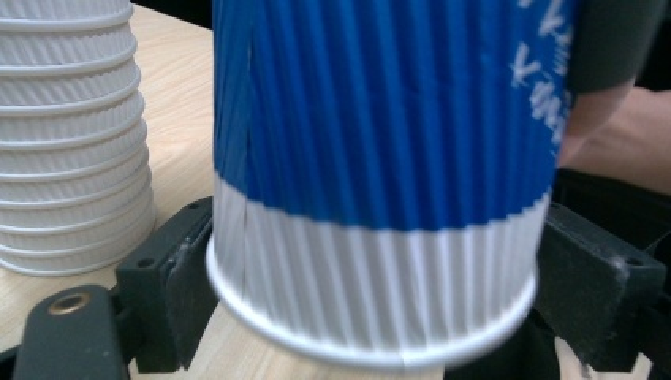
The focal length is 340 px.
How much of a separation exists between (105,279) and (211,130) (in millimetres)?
169

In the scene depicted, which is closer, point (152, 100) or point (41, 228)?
point (41, 228)

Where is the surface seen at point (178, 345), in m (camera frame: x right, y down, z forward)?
(-0.031, 0.031, 0.067)

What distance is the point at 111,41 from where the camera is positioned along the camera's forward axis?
13.4cm

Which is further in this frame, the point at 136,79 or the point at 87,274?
the point at 87,274

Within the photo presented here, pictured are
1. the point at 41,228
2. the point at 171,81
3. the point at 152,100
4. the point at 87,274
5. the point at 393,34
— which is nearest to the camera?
the point at 393,34

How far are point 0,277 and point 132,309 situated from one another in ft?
0.529

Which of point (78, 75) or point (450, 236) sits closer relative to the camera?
point (450, 236)

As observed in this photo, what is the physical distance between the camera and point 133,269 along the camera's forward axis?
0.062m

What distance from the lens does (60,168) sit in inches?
5.54

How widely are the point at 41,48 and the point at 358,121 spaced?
130 mm

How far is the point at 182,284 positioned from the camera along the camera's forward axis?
68 millimetres

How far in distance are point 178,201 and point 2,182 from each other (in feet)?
0.328

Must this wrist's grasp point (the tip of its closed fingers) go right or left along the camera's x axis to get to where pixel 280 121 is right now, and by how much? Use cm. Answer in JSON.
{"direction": "left", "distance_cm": 1.7}

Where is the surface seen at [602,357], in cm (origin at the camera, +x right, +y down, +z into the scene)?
(5.0, 3.1, 6.4)

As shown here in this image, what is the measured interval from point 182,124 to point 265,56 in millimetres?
297

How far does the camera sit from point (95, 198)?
158mm

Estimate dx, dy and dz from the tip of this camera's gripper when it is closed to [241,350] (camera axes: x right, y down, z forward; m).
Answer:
(-0.055, 0.070, 0.051)

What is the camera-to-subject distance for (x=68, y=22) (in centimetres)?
11.7

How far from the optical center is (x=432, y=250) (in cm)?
5.3

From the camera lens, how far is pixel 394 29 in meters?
0.042

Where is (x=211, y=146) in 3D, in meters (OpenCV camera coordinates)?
(-0.106, -0.037, 0.293)

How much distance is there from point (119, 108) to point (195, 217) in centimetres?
10.2

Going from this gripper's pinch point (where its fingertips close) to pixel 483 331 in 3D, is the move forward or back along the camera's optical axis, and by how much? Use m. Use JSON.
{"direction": "back", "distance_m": 0.054}

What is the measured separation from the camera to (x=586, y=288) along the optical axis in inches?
2.55

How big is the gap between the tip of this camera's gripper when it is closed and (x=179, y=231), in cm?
5.9

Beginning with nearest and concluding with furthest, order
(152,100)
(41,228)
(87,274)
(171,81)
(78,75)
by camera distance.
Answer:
1. (78,75)
2. (41,228)
3. (87,274)
4. (152,100)
5. (171,81)
